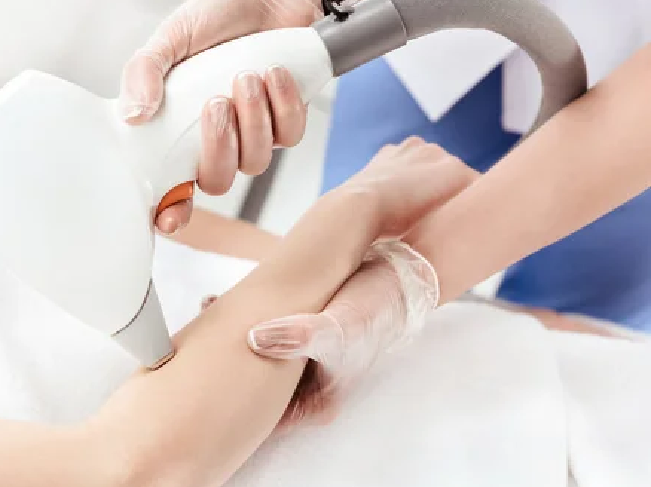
Depth of the laser device handle from the viewer? Tell me briefly.
Answer: Roughly 76.4 centimetres from the viewpoint.
Please compare the point at (454, 245) and the point at (33, 449) and say which is nearer to the camera. Tell me briefly.
Answer: That's the point at (33, 449).
Depth estimate for the point at (645, 83), please. Tell me briefly.
Answer: Close to 87.4 centimetres.
Say the depth of the point at (189, 125). Tell me briefly.
Answer: Somewhere near 76.0 centimetres.
Tell me how far it is between the point at (454, 245) and the laser device handle located at (207, 82). Tell me briefly.
Answer: About 25.0 centimetres, straight-line.
